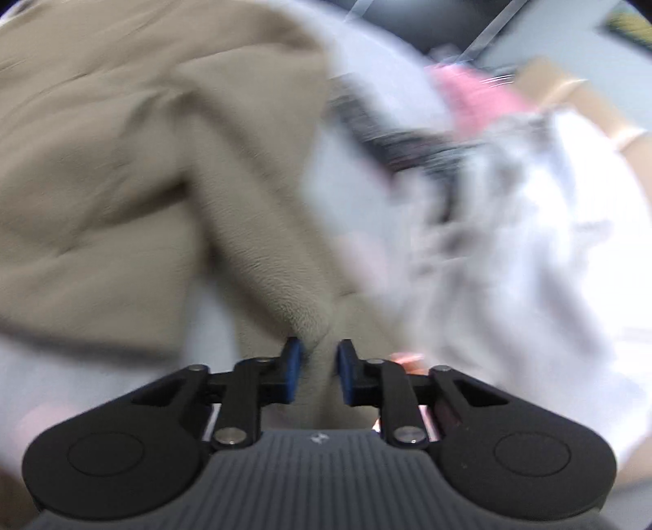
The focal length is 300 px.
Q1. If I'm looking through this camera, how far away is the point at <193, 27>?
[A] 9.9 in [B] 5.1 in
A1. [A]

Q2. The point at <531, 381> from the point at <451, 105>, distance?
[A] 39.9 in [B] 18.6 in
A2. [A]

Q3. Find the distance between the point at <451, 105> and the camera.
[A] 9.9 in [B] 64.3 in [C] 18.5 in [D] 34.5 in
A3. [D]

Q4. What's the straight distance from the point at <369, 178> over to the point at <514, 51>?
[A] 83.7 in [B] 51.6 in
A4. [A]

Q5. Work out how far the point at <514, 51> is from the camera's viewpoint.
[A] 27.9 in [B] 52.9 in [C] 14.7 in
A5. [B]

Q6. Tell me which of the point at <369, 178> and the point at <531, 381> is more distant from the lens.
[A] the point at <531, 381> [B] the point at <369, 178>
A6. [B]

